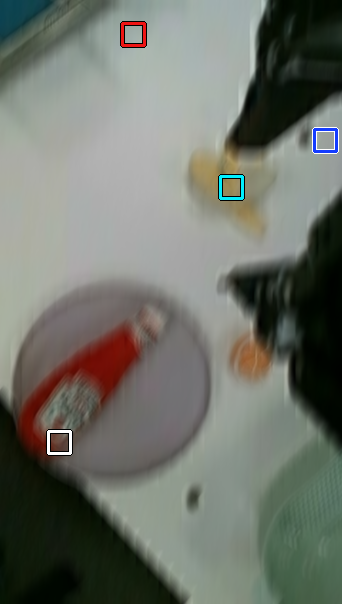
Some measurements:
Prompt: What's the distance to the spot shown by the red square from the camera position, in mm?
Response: 559 millimetres

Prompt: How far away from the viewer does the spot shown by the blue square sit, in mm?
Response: 556 millimetres

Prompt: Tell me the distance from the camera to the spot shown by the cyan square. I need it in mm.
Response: 539 millimetres

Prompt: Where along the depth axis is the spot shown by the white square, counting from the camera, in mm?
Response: 485 millimetres

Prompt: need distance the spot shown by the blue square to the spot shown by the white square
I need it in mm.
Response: 484 millimetres

